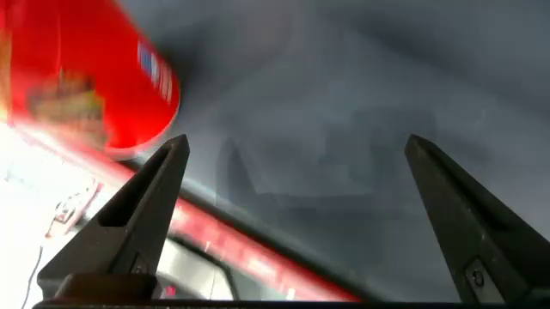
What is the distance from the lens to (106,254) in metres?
0.069

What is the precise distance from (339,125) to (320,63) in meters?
0.045

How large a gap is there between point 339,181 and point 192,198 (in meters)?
0.092

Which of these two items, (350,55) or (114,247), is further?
(350,55)

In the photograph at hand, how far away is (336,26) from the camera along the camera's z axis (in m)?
0.194

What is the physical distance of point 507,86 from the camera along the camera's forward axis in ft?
0.606

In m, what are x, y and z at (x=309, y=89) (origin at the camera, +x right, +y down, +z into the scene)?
(0.024, -0.042, 0.184)

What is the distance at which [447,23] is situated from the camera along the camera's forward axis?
0.195m

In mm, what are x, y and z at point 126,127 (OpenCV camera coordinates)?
(-81, -15, 157)

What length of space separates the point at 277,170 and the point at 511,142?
14.9 cm

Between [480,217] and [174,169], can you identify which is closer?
[480,217]

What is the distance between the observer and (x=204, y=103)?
0.183 meters

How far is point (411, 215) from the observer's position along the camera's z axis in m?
0.166

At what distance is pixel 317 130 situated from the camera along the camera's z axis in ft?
0.584

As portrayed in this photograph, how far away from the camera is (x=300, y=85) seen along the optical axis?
0.184 m

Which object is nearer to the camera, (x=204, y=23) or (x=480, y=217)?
(x=480, y=217)

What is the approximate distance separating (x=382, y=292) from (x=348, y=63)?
0.143 metres
